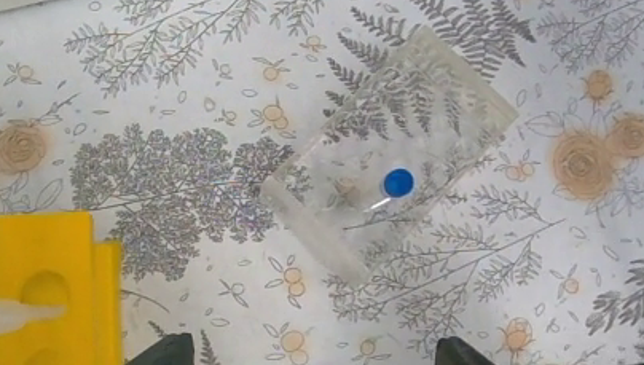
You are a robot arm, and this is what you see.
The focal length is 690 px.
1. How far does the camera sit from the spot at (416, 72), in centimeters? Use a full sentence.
The depth of the spot at (416, 72) is 42.9 centimeters.
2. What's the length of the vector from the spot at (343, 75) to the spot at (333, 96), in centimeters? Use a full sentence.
distance from the spot at (343, 75) to the spot at (333, 96) is roughly 1.5 centimeters
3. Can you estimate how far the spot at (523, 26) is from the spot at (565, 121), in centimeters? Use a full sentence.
distance from the spot at (565, 121) to the spot at (523, 26) is roughly 6.7 centimeters
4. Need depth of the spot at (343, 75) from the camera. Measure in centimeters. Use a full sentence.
Measured from the camera, the spot at (343, 75) is 42.2 centimeters away.
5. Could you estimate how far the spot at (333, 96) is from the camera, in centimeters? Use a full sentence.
From the lens, the spot at (333, 96) is about 41.7 centimeters away.
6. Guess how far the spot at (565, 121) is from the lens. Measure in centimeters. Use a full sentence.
In camera coordinates, the spot at (565, 121) has a depth of 43.9 centimeters.
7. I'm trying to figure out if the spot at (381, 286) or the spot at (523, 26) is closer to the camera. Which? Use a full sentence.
Comparing the spot at (381, 286) with the spot at (523, 26), the nearer to the camera is the spot at (381, 286).
